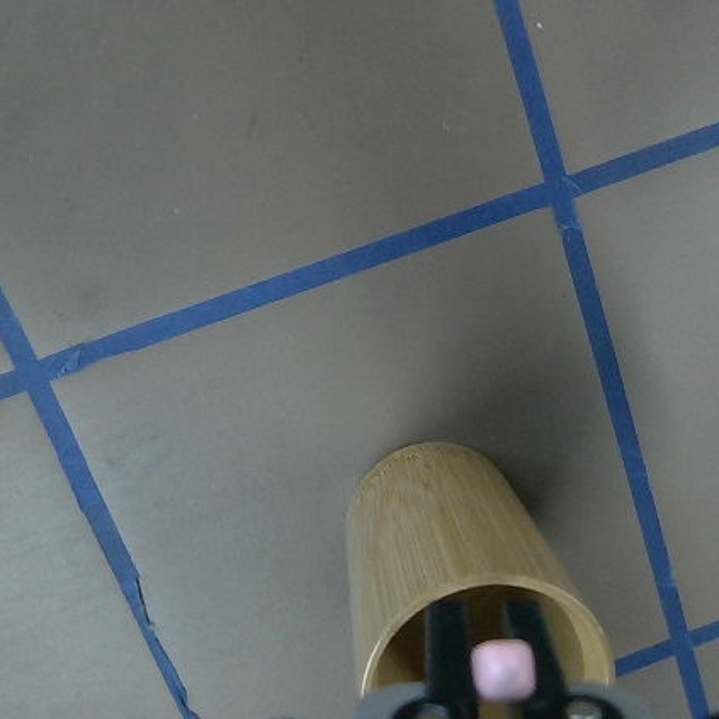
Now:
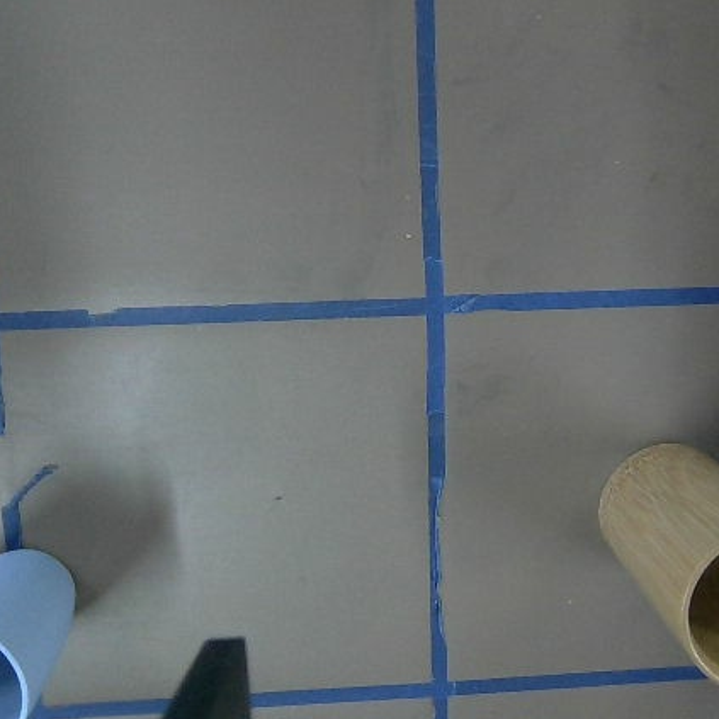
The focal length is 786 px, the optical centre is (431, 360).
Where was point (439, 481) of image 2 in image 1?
[133, 584]
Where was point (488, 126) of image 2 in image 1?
[1, 122]
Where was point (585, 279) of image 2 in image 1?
[216, 280]
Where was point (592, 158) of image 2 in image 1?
[160, 121]
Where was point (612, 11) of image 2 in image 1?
out of view
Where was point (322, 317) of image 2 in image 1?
out of view
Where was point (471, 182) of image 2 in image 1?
[10, 203]
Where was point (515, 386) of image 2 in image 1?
[182, 441]
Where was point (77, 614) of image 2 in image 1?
out of view
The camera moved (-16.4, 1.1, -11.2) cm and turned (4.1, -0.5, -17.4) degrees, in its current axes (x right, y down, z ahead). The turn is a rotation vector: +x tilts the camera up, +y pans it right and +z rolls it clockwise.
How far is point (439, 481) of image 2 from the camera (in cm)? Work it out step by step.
Same point in image 1: (133, 584)
Lens distortion: small
Corrected for the turn = (133, 584) rotated by (-4.1, 0.5, 17.4) degrees = (73, 543)
Parallax in x = 73 - 439 = -366 px
Pixels from centre = 73 - 431 = -358 px
Depth = (focal length * move right - pixels from centre * move ahead) / parallax = (786 * (-16.4) - (-358) * (-11.2)) / (-366) = (-12890.4 - 4009.6) / (-366) = -16900 / (-366) = 46.2 cm
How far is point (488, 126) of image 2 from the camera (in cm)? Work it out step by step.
Same point in image 1: (1, 122)
Lens distortion: small
Corrected for the turn = (1, 122) rotated by (-4.1, 0.5, 17.4) degrees = (100, 70)
Parallax in x = 100 - 488 = -388 px
Pixels from centre = 100 - 431 = -331 px
Depth = (focal length * move right - pixels from centre * move ahead) / parallax = (786 * (-16.4) - (-331) * (-11.2)) / (-388) = (-12890.4 - 3707.2) / (-388) = -16597.6 / (-388) = 42.8 cm
